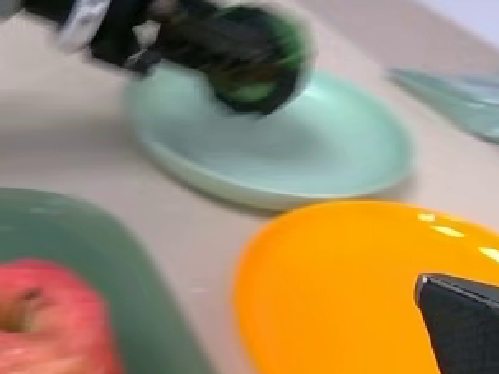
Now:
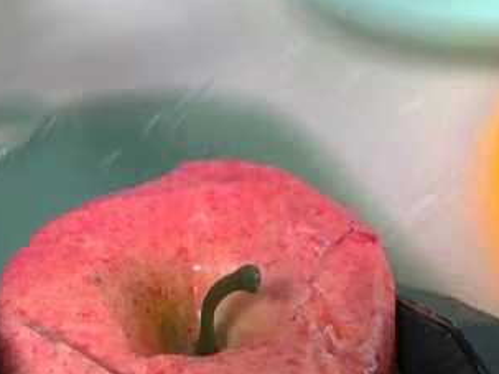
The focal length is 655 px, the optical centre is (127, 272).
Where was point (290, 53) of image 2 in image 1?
[132, 186]
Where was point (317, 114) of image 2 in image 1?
[142, 226]
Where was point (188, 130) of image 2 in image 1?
[57, 221]
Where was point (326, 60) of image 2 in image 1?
[154, 194]
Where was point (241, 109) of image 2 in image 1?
[94, 214]
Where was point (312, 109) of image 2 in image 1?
[140, 222]
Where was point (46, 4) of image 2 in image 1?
out of view
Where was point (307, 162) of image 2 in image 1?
[131, 253]
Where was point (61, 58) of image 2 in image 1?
out of view
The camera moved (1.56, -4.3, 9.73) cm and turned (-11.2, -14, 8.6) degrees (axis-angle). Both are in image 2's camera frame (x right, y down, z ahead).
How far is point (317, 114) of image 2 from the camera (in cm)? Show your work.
Same point in image 1: (142, 226)
Lens distortion: small
Corrected for the turn = (142, 226) rotated by (11.2, 14, -8.6) degrees = (292, 75)
Shift in y = 75 - 114 = -39 px
Pixels from centre = 75 - 272 = -197 px
Depth = (focal length × move down - pixels from centre × move ahead) / shift = (655 × (-4.3) - (-197) × 9.73) / (-39) = (-2816.5 - (-1916.81)) / (-39) = -899.69 / (-39) = 23.1 cm
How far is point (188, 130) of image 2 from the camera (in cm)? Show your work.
Same point in image 1: (57, 221)
Lens distortion: small
Corrected for the turn = (57, 221) rotated by (11.2, 14, -8.6) degrees = (201, 87)
Shift in y = 87 - 130 = -43 px
Pixels from centre = 87 - 272 = -185 px
Depth = (focal length × move down - pixels from centre × move ahead) / shift = (655 × (-4.3) - (-185) × 9.73) / (-43) = (-2816.5 - (-1800.05)) / (-43) = -1016.45 / (-43) = 23.6 cm
